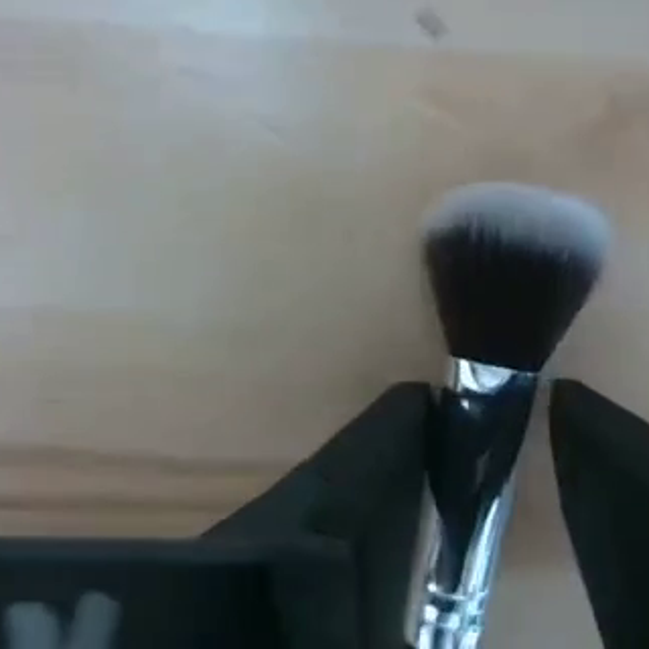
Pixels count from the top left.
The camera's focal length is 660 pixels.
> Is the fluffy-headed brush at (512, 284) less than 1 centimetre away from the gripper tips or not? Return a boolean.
false
